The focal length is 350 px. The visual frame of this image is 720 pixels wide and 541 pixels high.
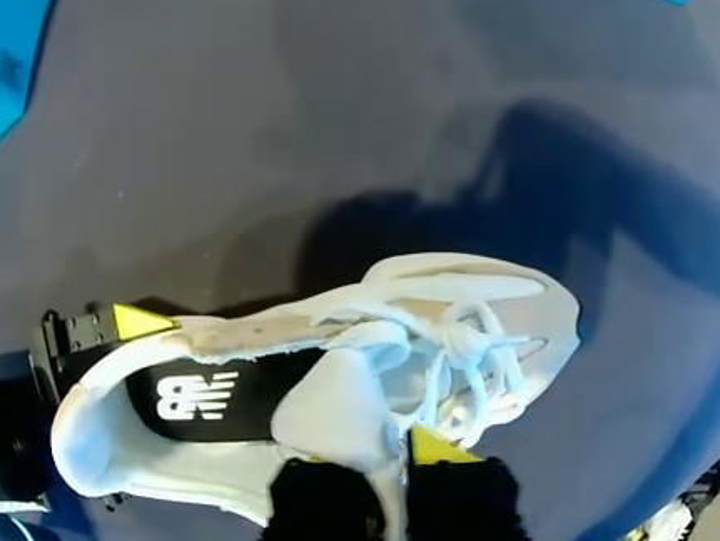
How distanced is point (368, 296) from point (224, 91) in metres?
0.178

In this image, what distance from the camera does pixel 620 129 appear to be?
0.707 feet

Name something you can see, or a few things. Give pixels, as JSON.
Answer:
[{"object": "shoe", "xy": [491, 313]}, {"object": "tongue", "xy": [333, 396]}]

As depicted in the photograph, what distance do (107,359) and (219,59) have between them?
8.07 inches

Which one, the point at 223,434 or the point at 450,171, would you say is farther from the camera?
the point at 450,171

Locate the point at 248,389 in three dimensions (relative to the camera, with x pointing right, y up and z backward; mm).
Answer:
(-63, -64, -178)

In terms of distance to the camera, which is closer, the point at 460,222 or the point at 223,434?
the point at 223,434

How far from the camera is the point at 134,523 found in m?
0.217

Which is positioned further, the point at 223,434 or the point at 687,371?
the point at 687,371

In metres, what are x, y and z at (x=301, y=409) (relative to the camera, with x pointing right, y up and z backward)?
(-0.019, -0.043, -0.102)

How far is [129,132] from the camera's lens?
8.07 inches

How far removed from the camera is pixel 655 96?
21.5cm

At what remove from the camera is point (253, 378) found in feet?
0.583

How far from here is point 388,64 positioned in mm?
209

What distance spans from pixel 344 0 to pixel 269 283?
0.697 feet

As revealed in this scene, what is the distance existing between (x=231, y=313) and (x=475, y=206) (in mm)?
170

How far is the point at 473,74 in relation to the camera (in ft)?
0.692

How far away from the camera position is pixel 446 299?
144 millimetres
